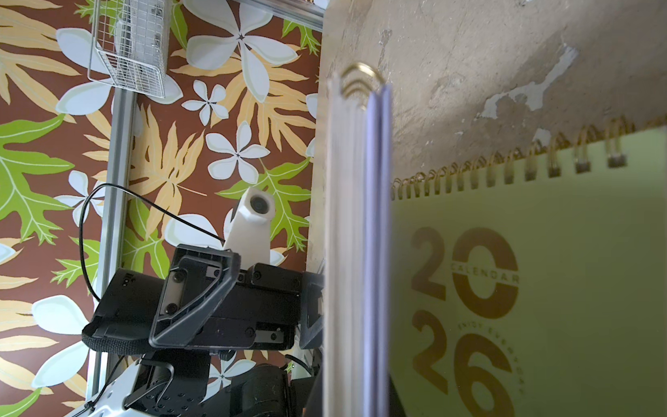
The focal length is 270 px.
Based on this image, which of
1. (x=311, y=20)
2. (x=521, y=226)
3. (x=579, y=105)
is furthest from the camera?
(x=311, y=20)

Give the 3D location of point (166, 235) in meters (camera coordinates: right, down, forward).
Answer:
(-0.376, 0.059, 0.642)

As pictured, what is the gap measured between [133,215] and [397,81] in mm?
610

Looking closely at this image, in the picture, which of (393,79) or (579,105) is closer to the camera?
(579,105)

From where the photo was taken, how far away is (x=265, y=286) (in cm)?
25.0

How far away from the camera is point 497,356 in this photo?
0.106 meters

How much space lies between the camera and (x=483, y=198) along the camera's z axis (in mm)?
115

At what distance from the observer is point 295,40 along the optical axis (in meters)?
0.753

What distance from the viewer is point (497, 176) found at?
0.110 m

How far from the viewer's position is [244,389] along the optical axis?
407mm

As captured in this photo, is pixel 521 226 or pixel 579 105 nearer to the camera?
pixel 521 226

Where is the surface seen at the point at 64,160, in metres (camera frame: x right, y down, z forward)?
(-0.536, -0.088, 0.587)

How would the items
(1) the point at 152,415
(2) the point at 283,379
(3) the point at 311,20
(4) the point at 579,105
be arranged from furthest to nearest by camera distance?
(3) the point at 311,20
(2) the point at 283,379
(1) the point at 152,415
(4) the point at 579,105

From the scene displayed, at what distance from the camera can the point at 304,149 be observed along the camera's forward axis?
754 millimetres

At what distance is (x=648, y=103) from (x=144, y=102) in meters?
0.780

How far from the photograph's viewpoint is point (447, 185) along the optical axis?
13.7 cm

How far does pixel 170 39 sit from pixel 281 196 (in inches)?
16.09

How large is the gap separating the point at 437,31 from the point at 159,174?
62.5 centimetres

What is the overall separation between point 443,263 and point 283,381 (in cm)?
39.6

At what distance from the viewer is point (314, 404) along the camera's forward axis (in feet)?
0.235

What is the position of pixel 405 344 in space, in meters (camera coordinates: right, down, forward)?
(0.045, 0.079, 0.164)

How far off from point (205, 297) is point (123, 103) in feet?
1.975

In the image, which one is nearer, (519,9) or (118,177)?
(519,9)
